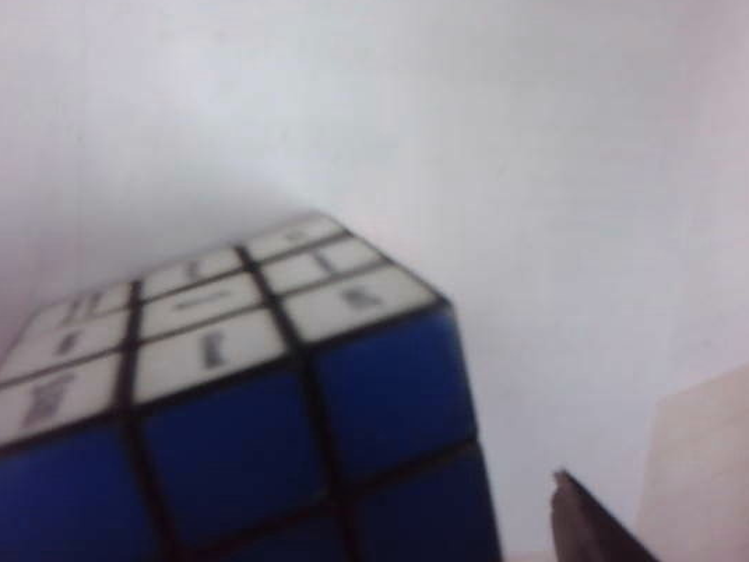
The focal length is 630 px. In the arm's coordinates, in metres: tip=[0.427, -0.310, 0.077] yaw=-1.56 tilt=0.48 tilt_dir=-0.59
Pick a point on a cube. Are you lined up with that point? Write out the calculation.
Cube: at (256, 400)
Going straight down, the gripper lands at: (303, 482)
Error right in the picture ≈ -0.010 m
Error up in the picture ≈ 0.022 m
Picture right, in the arm's axes = (cos(yaw), sin(yaw)) = (cos(-1.56), sin(-1.56)) = (0.011, -1.000)
Picture up, in the arm's axes = (-sin(yaw), cos(yaw)) = (1.000, 0.011)
Move = error right * picture right + error up * picture up = -0.010 * (0.011, -1.000) + 0.022 * (1.000, 0.011) = (0.022, 0.010) m
Target = tip + move = (0.427, -0.310) + (0.022, 0.010) = (0.449, -0.300) m
Length of the move = sqrt(0.022^2 + 0.010^2) = 0.024 m
Lined up (within 0.02 m)? 0.024 >= 0.02, so no
